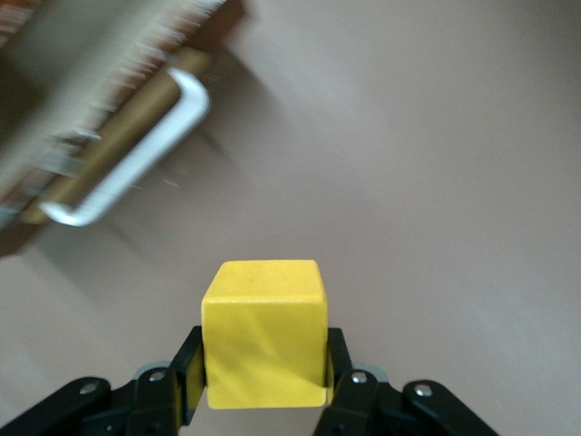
> I'd like the distance from the camera to point <407, 262>.
Somewhere near 17 inches.
> quick check: point <509, 411> or point <142, 398> closer to cam?
That's point <142, 398>.
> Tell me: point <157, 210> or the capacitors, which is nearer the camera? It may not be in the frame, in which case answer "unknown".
unknown
> At which pixel can you see the block, and how far away, in inches? It may not be in the frame, in which case answer "unknown".
<264, 333>, 6 inches
> Find a handle and give the pixel. It may not be in the frame, in which case answer "unknown".
<137, 159>
